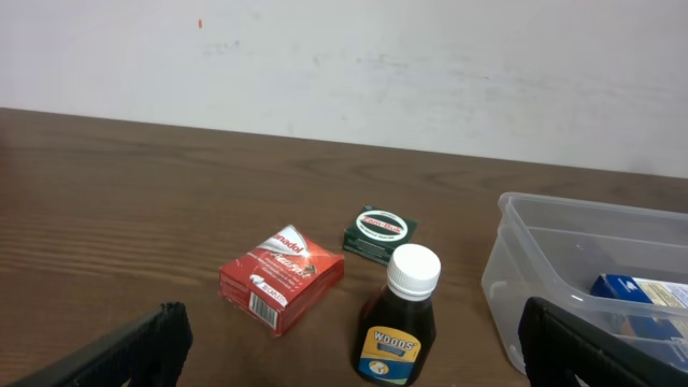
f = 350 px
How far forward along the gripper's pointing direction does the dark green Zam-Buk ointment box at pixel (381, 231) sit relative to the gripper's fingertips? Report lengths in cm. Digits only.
24.4
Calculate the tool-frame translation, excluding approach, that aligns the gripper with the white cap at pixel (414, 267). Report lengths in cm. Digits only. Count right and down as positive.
(4.0, 5.6)
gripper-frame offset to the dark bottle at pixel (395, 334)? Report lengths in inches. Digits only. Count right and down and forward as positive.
(1.2, 4.2, 3.5)
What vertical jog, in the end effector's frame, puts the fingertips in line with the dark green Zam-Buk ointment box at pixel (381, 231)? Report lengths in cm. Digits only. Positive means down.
12.6
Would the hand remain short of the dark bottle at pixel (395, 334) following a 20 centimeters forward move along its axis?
No
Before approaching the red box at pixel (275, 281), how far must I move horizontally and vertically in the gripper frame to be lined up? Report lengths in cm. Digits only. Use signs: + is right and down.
(-5.7, 11.4)
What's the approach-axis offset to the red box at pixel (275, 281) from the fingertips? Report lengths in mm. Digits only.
150
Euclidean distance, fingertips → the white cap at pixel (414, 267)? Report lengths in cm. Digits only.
11.6
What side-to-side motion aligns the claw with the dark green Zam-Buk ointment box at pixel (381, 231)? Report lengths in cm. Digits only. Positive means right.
3.6
